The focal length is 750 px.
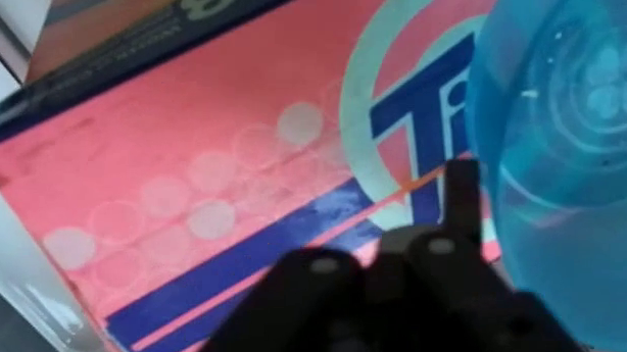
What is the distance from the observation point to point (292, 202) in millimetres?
198

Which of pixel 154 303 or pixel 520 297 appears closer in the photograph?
pixel 520 297

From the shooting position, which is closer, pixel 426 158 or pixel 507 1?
pixel 507 1

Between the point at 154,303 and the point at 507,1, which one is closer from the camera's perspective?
the point at 507,1

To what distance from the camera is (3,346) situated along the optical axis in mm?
546

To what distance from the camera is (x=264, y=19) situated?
0.577ft

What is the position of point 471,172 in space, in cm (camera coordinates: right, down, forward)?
(3.2, 0.0, 15.2)

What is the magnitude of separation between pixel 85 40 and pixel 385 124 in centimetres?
8.3

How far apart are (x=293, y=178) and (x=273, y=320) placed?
0.090 meters

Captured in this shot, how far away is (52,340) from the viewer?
45.9 centimetres

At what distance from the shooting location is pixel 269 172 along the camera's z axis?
193 millimetres

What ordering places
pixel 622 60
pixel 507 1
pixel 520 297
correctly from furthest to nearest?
pixel 622 60 → pixel 507 1 → pixel 520 297

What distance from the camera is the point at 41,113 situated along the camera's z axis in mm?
177

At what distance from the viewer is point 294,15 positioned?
0.177 meters

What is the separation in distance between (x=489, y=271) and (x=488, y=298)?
0.012m

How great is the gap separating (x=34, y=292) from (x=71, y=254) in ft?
0.901

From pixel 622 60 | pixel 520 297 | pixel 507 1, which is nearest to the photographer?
pixel 520 297

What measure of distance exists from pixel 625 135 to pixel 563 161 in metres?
0.022

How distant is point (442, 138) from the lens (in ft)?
0.664

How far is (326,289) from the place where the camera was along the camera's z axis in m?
0.113

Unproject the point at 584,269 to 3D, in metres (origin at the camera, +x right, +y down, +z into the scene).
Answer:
(0.073, 0.026, 0.196)

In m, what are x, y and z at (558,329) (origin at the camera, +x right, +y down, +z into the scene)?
(0.031, 0.020, 0.093)

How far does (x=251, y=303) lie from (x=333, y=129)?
3.41 inches
